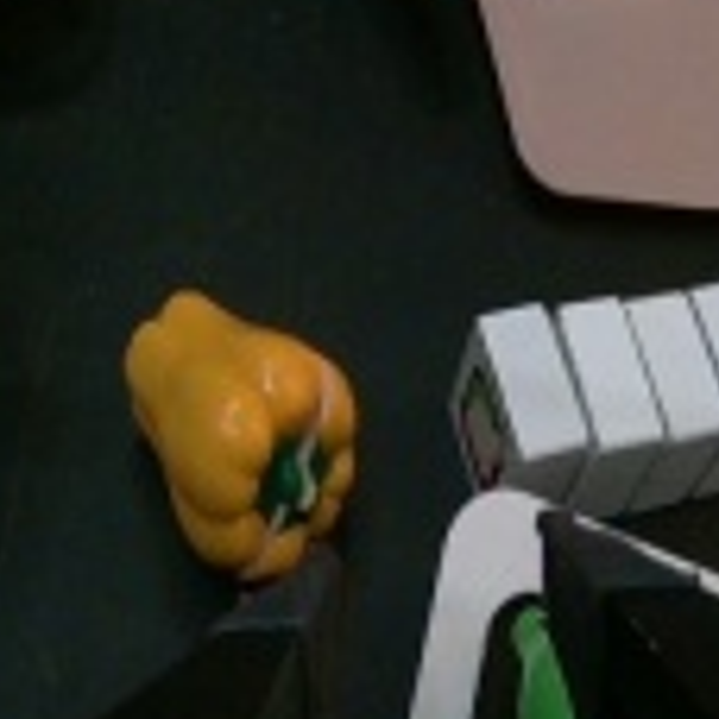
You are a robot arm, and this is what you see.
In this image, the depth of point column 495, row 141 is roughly 41.3 cm.
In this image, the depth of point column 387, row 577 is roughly 32.8 cm.
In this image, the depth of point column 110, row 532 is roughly 32.3 cm.
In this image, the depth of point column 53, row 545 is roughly 31.9 cm.
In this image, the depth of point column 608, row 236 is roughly 40.2 cm.
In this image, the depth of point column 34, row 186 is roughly 37.4 cm.
